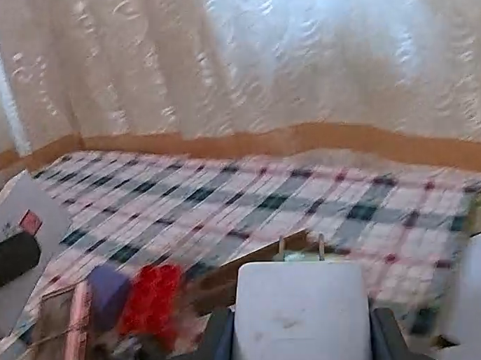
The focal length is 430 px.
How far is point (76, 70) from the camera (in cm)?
53.1
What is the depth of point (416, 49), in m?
0.34
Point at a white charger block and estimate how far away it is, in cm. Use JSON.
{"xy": [303, 334], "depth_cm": 10.7}
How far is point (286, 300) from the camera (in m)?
0.11
